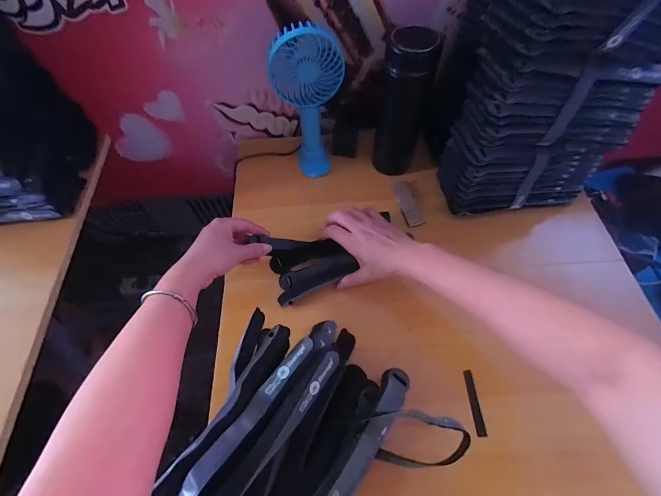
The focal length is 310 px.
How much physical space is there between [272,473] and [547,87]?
529 millimetres

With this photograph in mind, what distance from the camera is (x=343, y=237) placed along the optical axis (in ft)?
1.350

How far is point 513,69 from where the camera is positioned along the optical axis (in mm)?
357

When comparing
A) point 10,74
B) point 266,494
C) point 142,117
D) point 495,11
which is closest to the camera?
point 266,494

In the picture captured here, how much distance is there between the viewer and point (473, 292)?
32.3 cm

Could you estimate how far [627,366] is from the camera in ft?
0.781

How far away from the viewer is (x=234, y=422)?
0.983ft

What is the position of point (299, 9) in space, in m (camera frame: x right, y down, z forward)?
(-0.045, -0.352, 0.457)

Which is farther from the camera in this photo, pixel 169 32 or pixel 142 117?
pixel 142 117

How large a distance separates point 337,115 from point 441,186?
0.244 meters

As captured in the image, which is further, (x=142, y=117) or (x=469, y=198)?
(x=142, y=117)

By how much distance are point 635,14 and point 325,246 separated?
17.21 inches

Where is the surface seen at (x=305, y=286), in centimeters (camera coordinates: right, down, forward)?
(-3.6, 5.5, 43.8)

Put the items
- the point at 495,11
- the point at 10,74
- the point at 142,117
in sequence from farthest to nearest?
the point at 142,117 → the point at 10,74 → the point at 495,11

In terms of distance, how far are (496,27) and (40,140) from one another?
2.007 feet

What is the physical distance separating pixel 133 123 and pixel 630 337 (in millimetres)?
765

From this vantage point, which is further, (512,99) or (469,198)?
(469,198)

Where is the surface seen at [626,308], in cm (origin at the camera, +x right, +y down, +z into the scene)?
(44.0, 8.9, 45.9)

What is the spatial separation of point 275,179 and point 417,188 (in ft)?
0.826

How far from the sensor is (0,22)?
15.67 inches

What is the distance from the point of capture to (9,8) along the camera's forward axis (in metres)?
0.429

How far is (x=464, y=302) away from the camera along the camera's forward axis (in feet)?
1.089

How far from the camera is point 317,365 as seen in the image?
321 millimetres
